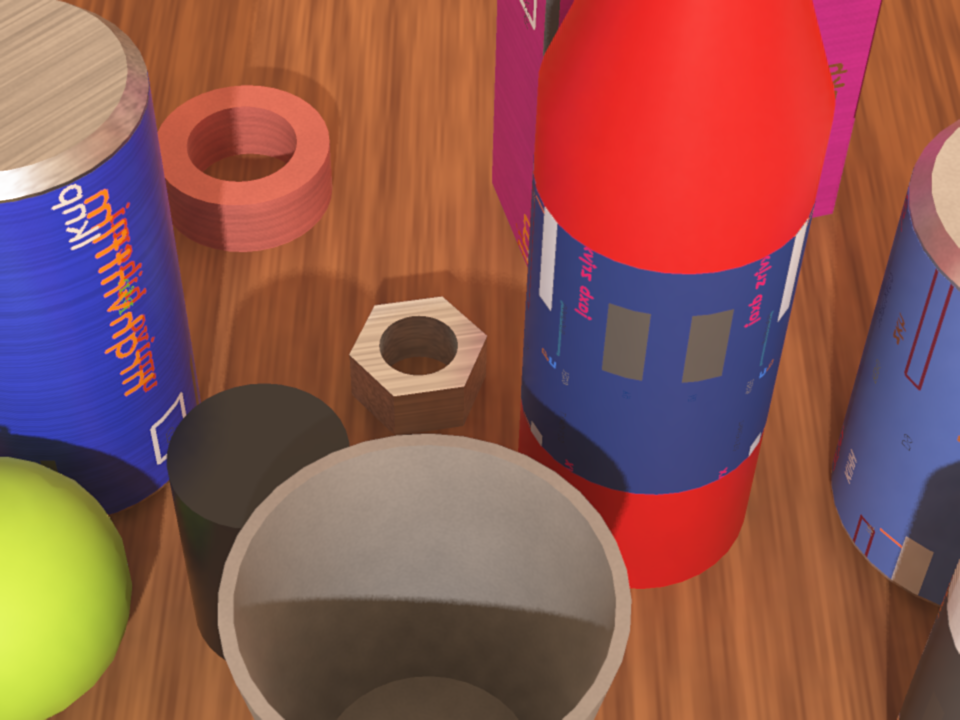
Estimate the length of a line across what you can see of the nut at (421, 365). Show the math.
Real size ≈ 3.6 cm
Endpoints: (351, 375), (485, 357)
Size in the image = √((485 - 351)² + (375 - 357)²) = 135 px
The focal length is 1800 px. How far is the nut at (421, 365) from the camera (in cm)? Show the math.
Depth = focal length × real size / size in the image = 1800 × 3.6 / 135 = 48.0 cm
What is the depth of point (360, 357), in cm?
47.4
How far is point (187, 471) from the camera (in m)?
0.396
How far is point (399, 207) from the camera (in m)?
0.535
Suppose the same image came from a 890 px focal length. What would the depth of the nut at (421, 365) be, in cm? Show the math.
Depth = focal length × real size / size in the image = 890 × 3.6 / 135 = 23.7 cm
